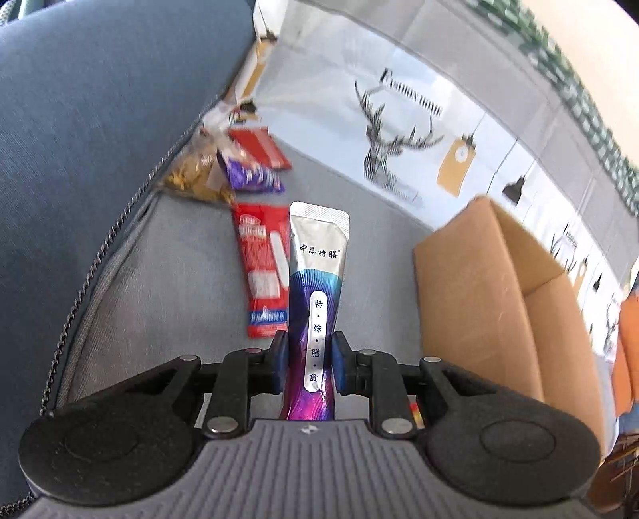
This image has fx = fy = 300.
Looking at this photo, what's the depth of the open brown cardboard box at <491, 291> (cm)? Format: JSON
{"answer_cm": 24.6}
Looking at this photo, what's the depth of the grey sofa seat at <159, 286> (cm)? Format: JSON
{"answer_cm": 20.6}
Looking at this photo, what's the depth of the red flat wrapper at <264, 274> (cm)? Format: JSON
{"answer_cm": 24.9}
Looking at this photo, what's the depth of the silver-and-purple foil stick pouch at <315, 303> (cm)? Format: JSON
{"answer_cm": 15.0}
Looking at this photo, what's the depth of the purple packet at <252, 176> (cm)? Format: JSON
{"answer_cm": 25.0}
Looking at this photo, what's the depth of the point at <317, 406> (cm)? Format: JSON
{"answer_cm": 13.3}
What distance is the point at <110, 88> from the camera at (cm)? Format: JSON
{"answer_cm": 11.2}
Taking depth into account, what's the distance between the open brown cardboard box at <491, 291> and the purple packet at <252, 176> (cm)? Format: JSON
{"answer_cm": 24.6}
